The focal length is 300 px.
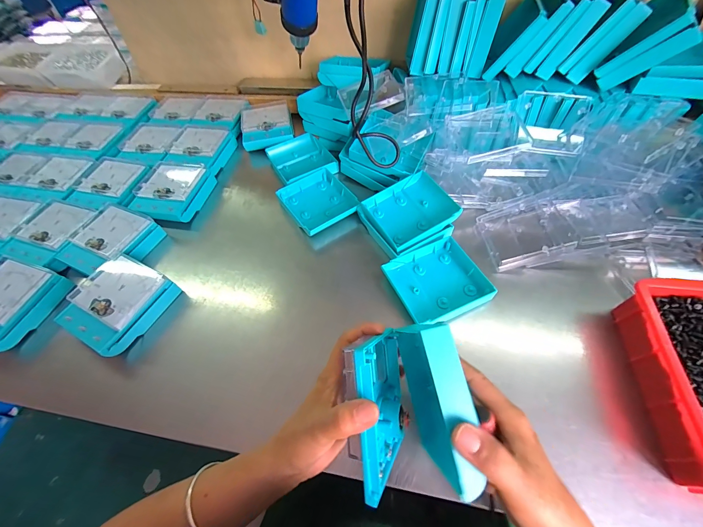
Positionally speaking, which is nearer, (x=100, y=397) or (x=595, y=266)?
(x=100, y=397)

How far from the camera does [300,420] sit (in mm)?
248

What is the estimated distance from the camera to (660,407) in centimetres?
29.6

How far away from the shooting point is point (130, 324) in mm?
376

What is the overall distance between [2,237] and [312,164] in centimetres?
51.0

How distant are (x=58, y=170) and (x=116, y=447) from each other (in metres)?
1.011

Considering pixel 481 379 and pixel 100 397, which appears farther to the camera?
pixel 100 397

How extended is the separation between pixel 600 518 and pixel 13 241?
81.4 cm

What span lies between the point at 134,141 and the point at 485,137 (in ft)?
2.204

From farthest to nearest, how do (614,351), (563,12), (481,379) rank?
(563,12) > (614,351) > (481,379)

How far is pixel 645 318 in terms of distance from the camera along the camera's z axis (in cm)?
31.8

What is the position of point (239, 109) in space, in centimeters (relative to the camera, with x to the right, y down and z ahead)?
(-23.7, -32.6, 62.8)

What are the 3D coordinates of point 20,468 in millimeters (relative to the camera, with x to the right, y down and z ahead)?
(-1067, 660, 955)

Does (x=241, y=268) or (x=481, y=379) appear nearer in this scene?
(x=481, y=379)

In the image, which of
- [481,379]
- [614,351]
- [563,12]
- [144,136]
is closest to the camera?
[481,379]

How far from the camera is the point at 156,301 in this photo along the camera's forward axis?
1.302 feet

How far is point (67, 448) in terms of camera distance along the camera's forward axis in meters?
0.972

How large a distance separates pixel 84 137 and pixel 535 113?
0.861m

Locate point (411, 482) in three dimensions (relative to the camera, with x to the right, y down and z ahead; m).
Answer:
(0.060, 0.218, 0.294)

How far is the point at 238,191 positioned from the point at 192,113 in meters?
0.246

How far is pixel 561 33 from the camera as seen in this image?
424 mm

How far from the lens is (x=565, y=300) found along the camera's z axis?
15.44 inches

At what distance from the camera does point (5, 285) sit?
1.342 feet
